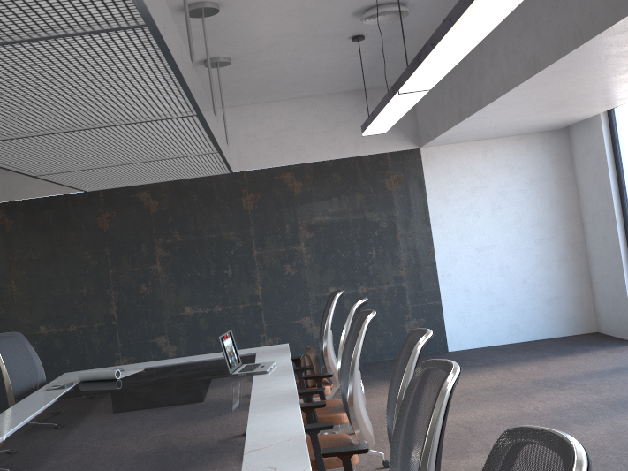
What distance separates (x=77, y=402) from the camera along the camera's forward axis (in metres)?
5.05

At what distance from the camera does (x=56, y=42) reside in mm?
2395

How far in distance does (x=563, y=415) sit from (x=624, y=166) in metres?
3.66

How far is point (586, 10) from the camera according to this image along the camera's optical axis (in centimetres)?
461

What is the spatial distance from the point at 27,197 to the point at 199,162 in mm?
4291

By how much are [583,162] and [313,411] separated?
592 centimetres

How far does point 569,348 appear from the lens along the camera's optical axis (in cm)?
900

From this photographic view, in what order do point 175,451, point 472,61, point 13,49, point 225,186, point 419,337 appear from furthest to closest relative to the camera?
point 225,186 > point 472,61 > point 175,451 > point 419,337 > point 13,49

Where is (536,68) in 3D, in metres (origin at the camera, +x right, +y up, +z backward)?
(1.55, 1.17, -5.53)

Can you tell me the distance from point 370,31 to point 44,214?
489cm

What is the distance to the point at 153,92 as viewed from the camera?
3317 millimetres

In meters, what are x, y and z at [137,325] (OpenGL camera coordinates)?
(-2.17, -1.11, -9.58)

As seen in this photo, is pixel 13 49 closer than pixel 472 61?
Yes

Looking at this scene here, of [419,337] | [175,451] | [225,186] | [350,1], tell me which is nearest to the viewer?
[419,337]

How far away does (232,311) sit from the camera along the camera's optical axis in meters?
9.65

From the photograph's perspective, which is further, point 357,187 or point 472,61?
point 357,187

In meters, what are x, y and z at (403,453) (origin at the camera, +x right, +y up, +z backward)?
(0.28, -0.69, -2.53)

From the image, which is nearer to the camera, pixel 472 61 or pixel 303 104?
pixel 472 61

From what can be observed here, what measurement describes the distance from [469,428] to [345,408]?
1.95 m

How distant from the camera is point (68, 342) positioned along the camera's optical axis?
9.53m

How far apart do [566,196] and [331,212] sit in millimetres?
2930

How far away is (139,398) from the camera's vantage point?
4.93 m

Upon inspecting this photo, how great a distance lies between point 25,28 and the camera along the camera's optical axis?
7.26 ft
